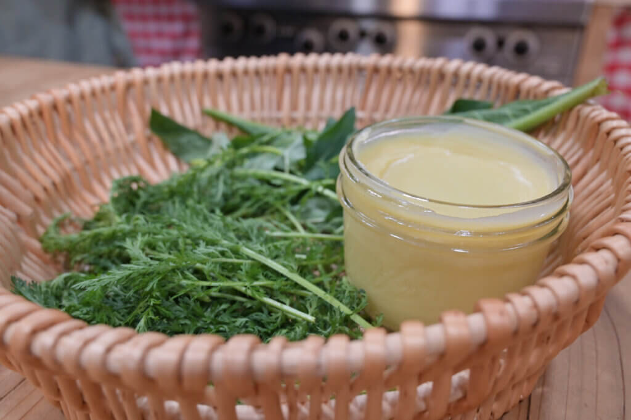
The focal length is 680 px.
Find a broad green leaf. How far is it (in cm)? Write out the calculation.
Pixel: (537, 107)
Edge pixels: (453, 115), (607, 90)
Apparent span = sqrt((607 - 453)^2 + (115 - 90)^2) = 156 px
Actual span ≈ 6.9 cm
Depth = focal length * actual span / apparent span = 680 * 6.9 / 156 = 30.1 cm
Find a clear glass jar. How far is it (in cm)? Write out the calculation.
Pixel: (443, 232)
Edge pixels: (344, 242), (568, 215)
Apparent span = sqrt((568 - 344)^2 + (242 - 215)^2) = 226 px
Actual span ≈ 7.6 cm
Depth = focal length * actual span / apparent span = 680 * 7.6 / 226 = 22.9 cm
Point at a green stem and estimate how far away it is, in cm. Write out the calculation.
Pixel: (303, 284)
Edge pixels: (227, 242), (371, 325)
Apparent span = sqrt((371 - 227)^2 + (325 - 242)^2) = 166 px
Actual span ≈ 6.1 cm
Depth = focal length * actual span / apparent span = 680 * 6.1 / 166 = 25.0 cm
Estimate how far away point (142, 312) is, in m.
0.243
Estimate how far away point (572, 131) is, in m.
0.298
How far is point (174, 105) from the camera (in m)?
0.366
